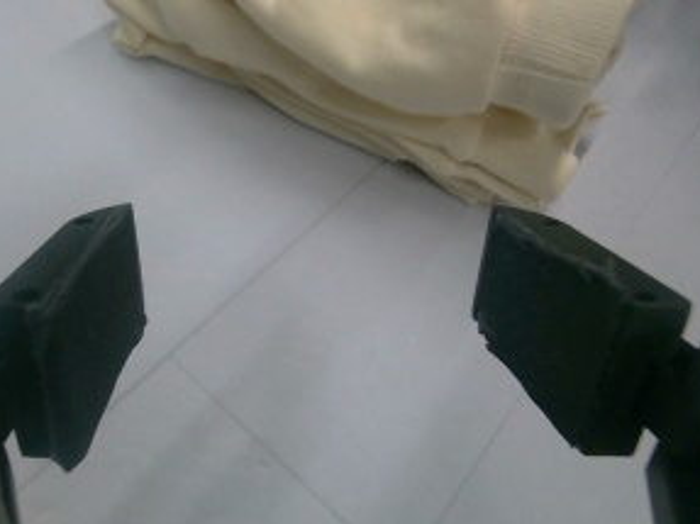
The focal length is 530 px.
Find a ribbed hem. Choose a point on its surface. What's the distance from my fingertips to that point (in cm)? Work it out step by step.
Where the fingertips would meet: pixel (296, 269), depth ~ 10.8 cm
Ribbed hem: pixel (564, 37), depth ~ 16.2 cm
Ahead = object depth - fingertip depth = 16.2 - 10.8 = 5.4 cm
Right of the fingertips ~ 8.5 cm
Down from the fingertips ~ -7.4 cm
Straight-line distance = sqrt(ahead**2 + right**2 + down**2) = sqrt(5.4**2 + 8.5**2 + (-7.4)**2) = 12.5 cm
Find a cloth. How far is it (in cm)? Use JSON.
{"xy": [442, 81], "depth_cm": 17.5}
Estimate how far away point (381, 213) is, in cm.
20.5
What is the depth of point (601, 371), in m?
0.08
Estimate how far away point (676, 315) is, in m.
0.08
